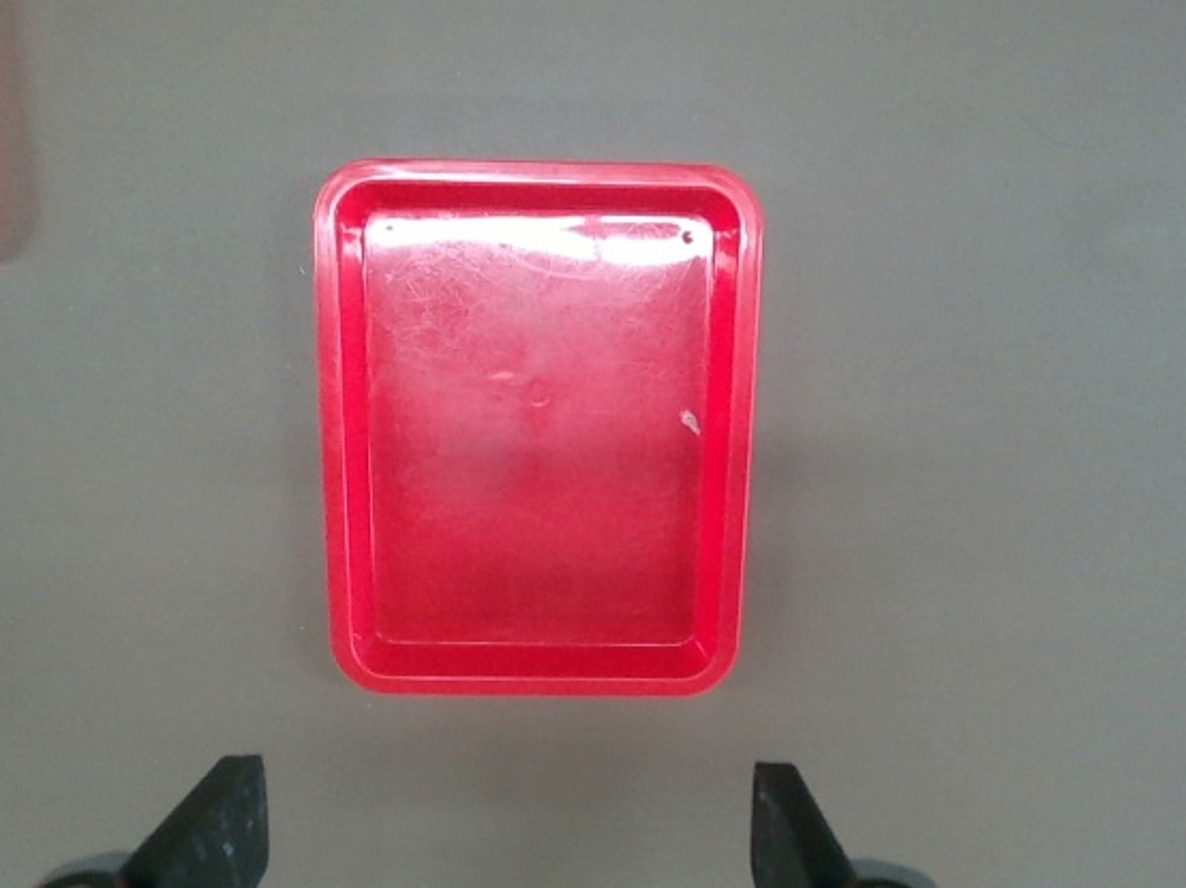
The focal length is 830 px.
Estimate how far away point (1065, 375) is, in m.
0.54
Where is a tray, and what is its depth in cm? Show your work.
Location: (540, 326)
Endpoints: (533, 691), (539, 163)
Size in the image = sqrt((539 - 533)^2 + (691 - 163)^2) = 528 px
Real size ≈ 32.9 cm
Depth = focal length * real size / size in the image = 830 * 32.9 / 528 = 51.7 cm
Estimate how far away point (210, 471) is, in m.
0.54
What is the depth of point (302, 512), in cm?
54.8
